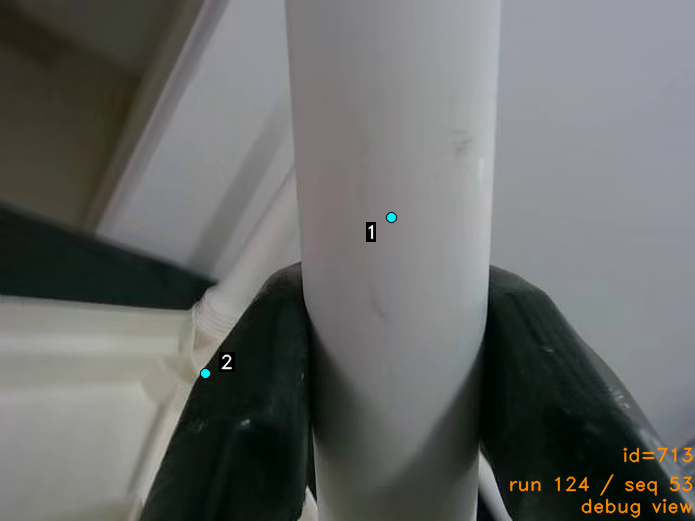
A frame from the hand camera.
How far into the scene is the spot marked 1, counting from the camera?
6.1 cm.
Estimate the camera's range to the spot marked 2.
6.3 cm.
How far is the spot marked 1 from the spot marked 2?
3.5 cm.
